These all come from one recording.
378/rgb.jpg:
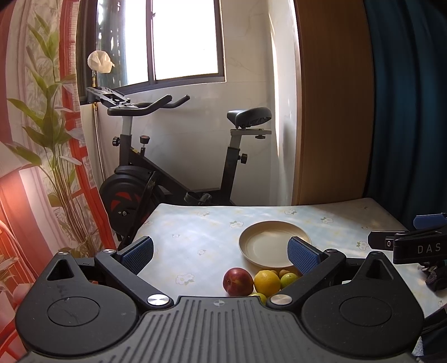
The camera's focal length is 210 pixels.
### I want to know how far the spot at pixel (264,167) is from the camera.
52.5 inches.

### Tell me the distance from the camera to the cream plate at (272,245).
21.2 inches.

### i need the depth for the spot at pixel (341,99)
22.8 inches.

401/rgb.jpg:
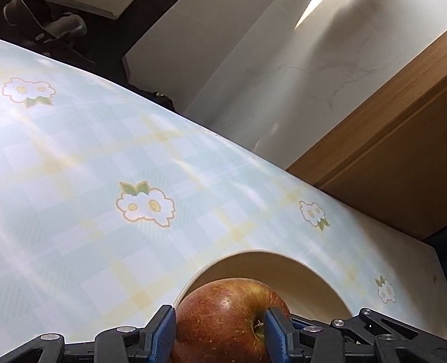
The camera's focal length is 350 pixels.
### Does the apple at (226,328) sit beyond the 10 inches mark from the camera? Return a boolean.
False

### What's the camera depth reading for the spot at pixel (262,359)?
5.5 inches.

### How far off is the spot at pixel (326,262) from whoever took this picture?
12.9 inches.

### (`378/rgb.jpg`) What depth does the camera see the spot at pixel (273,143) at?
47.4 inches.

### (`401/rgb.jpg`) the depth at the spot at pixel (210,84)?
38.5 inches.

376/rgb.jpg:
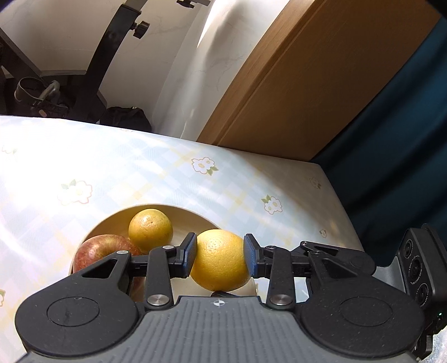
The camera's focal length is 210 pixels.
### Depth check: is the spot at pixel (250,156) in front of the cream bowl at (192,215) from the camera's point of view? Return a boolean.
False

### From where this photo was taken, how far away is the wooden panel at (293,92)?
13.1 inches.

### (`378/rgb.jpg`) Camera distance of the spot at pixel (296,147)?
28.3 inches.

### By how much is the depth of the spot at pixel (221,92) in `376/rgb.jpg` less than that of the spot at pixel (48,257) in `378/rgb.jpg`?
4.2 inches.

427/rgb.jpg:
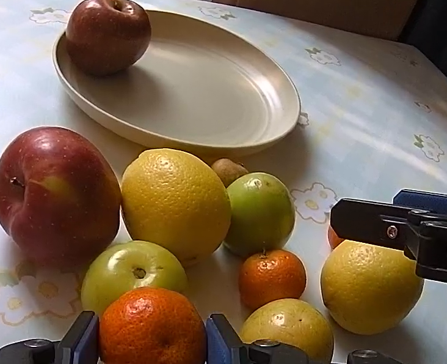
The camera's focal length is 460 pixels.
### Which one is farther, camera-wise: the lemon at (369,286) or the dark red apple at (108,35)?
The dark red apple.

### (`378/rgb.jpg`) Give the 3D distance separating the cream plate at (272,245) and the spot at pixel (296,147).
15.0 inches.

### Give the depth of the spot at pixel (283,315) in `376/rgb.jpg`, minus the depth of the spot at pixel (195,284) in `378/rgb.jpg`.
-15.3 inches.

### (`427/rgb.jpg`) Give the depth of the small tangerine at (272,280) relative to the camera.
8.8 inches.

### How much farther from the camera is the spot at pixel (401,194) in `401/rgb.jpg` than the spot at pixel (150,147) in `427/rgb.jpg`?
7.3 inches.

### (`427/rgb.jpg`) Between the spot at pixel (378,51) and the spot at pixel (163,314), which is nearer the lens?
The spot at pixel (163,314).

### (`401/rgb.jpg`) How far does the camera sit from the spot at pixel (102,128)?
10.3 inches.

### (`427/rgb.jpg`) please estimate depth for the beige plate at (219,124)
13.6 inches.

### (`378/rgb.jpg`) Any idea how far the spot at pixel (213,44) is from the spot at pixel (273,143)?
30.5 inches.

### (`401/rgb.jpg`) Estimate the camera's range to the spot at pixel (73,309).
6.5 inches.

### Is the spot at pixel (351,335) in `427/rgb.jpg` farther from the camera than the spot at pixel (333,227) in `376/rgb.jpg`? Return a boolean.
False

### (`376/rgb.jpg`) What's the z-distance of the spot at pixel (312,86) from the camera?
12.9 inches.

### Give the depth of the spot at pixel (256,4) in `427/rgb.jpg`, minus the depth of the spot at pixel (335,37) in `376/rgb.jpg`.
14.7 inches.

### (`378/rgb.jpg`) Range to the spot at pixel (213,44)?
45.0 inches.

